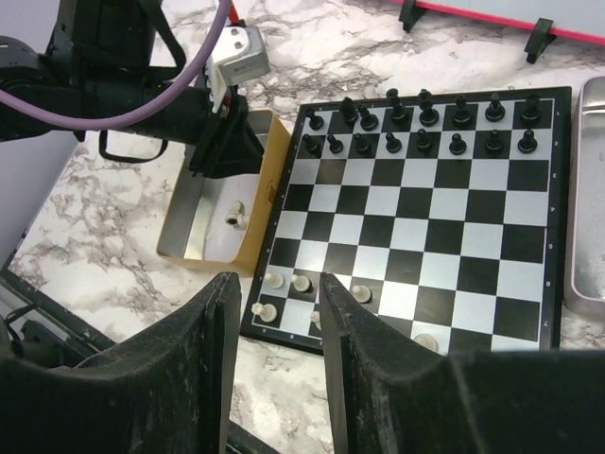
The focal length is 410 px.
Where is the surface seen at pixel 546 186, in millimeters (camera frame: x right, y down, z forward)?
(209, -34, 353)

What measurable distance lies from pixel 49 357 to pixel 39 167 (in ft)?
1.22

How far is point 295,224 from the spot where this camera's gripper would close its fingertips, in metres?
0.29

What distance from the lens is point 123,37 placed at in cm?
32.3

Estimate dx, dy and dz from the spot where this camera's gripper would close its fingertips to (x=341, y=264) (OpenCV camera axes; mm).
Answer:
(47, 17, 253)

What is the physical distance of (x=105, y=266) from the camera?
1.837 ft

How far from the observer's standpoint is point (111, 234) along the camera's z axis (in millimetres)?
579

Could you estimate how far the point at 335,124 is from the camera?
0.47 m

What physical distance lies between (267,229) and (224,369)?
0.35 metres

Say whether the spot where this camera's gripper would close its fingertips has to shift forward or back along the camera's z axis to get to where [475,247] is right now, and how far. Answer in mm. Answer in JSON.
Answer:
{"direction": "forward", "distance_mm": 209}

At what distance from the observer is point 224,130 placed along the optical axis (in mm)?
391

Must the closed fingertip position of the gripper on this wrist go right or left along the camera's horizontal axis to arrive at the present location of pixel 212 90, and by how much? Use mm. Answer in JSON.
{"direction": "left", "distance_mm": 72}

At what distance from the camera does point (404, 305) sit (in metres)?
0.36

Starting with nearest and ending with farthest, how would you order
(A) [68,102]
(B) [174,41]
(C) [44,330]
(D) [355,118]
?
(A) [68,102] → (B) [174,41] → (D) [355,118] → (C) [44,330]

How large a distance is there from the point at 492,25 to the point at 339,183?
0.804ft

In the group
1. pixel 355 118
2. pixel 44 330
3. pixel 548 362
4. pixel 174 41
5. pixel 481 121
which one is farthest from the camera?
pixel 44 330

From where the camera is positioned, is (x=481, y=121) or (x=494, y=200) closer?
(x=494, y=200)

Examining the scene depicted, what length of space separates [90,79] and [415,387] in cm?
36.2

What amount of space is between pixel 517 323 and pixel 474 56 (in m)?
0.29

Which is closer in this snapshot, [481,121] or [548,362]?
[548,362]

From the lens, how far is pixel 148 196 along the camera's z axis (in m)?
0.58

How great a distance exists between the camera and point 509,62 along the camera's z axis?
428 millimetres

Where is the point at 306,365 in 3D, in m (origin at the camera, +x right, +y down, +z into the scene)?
(0.004, 0.134, 0.396)

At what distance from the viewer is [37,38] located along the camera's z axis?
65.9 cm

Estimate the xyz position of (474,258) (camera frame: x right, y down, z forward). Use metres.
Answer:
(0.147, 0.027, 0.355)

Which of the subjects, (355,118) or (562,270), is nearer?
(562,270)

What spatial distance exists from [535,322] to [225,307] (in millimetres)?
293
